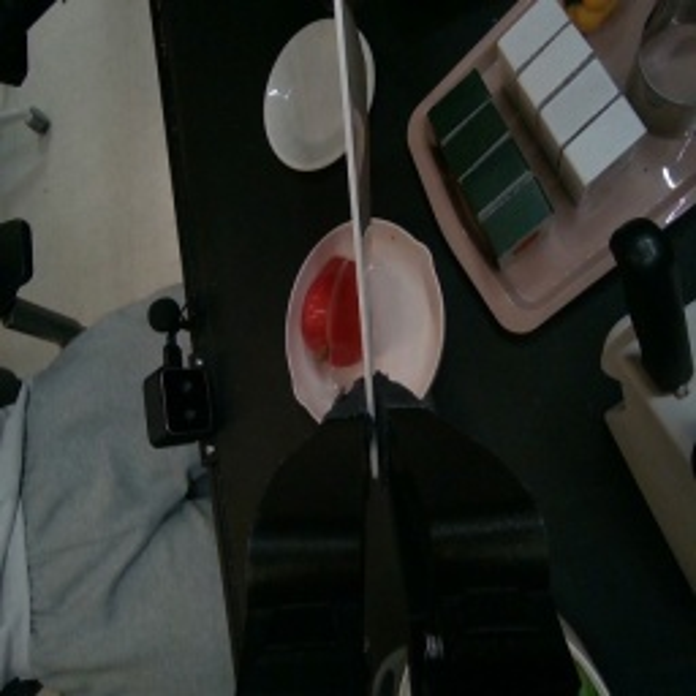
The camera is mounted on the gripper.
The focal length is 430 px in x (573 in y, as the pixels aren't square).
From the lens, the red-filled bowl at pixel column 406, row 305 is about 31cm away.
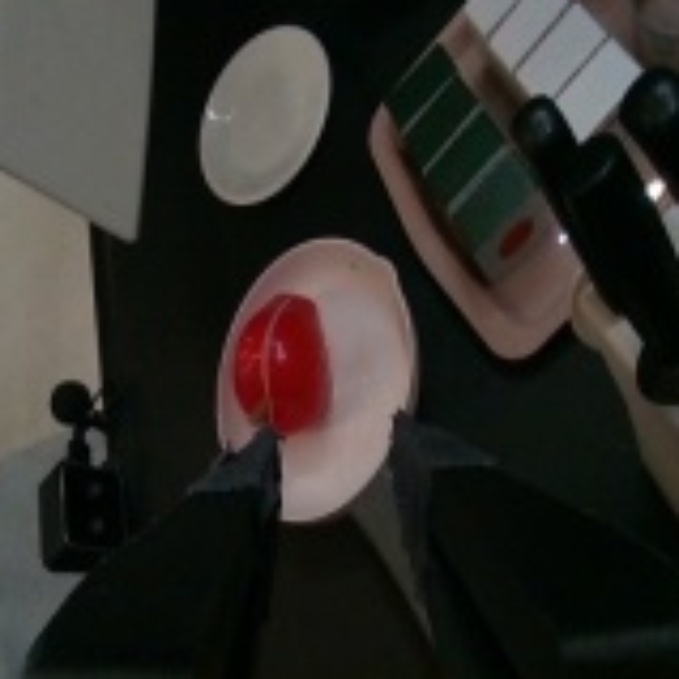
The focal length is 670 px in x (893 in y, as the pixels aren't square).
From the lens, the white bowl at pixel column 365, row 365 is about 37cm away.
